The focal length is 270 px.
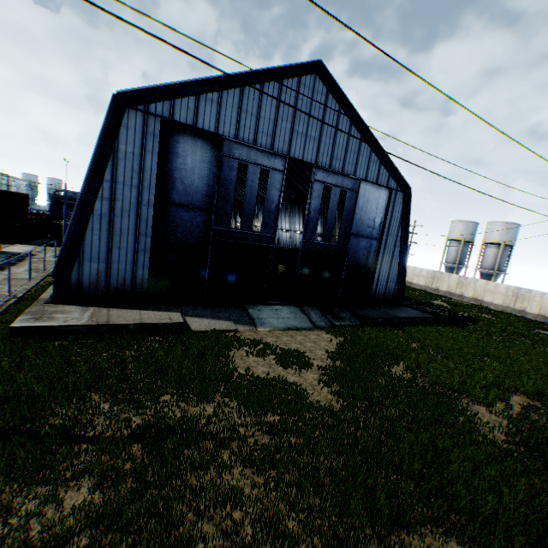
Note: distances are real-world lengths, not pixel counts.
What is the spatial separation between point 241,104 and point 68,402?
1717cm

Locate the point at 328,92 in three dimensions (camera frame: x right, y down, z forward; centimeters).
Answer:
(384, -1286, 1936)

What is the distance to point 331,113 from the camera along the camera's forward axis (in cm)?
1981

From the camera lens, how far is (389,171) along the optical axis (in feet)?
76.5

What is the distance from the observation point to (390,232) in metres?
25.1

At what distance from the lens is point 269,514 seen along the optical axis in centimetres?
557

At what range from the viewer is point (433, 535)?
602 cm

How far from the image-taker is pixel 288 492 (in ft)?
20.3

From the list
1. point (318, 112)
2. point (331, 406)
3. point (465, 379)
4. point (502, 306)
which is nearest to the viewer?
point (331, 406)

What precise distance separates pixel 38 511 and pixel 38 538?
73 cm

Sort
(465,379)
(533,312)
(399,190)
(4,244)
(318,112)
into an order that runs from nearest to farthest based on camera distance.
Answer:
(465,379)
(318,112)
(399,190)
(4,244)
(533,312)

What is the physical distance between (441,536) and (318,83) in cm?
2288

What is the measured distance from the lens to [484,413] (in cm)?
1128

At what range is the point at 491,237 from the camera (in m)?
42.8

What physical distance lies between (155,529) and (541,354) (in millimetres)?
24521

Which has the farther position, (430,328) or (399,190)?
(399,190)

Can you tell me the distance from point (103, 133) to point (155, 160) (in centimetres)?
260

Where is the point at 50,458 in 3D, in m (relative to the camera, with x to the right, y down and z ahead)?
(-5.15, 4.26, 6.32)

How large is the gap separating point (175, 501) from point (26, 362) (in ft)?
24.3

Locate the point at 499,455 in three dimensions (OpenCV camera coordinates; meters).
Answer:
(6.99, 5.61, 8.49)

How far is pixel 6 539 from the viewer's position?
458 centimetres

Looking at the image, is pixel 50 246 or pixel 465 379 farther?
pixel 50 246
